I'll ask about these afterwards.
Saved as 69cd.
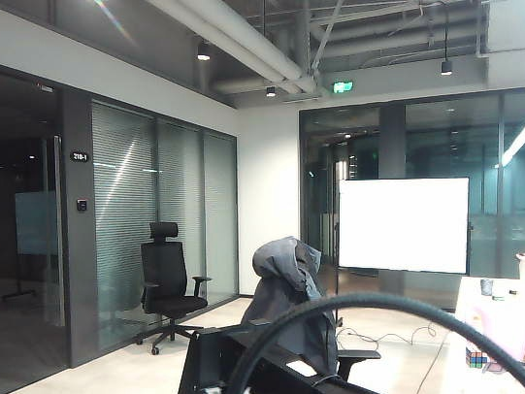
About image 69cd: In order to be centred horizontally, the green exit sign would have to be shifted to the left.
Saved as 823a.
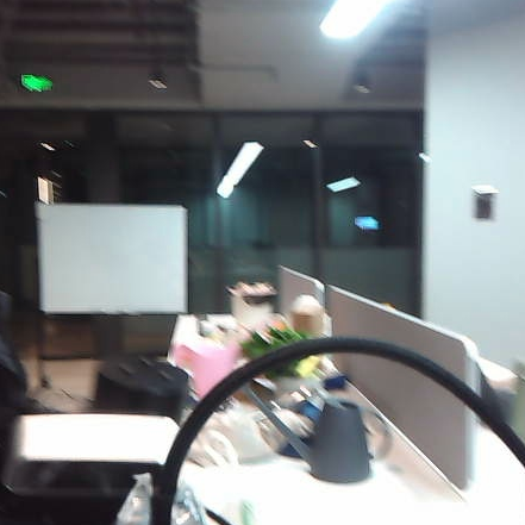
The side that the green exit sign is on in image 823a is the left.
